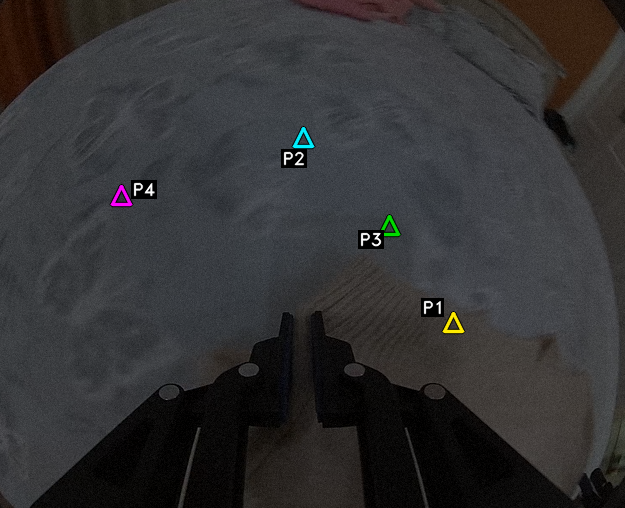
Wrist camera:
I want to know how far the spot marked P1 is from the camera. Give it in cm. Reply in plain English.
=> Approximately 16.9 cm.
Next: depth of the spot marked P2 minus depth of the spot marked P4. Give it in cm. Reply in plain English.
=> Roughly 6.8 cm.
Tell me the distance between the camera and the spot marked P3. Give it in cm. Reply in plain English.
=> It's about 19.6 cm away.
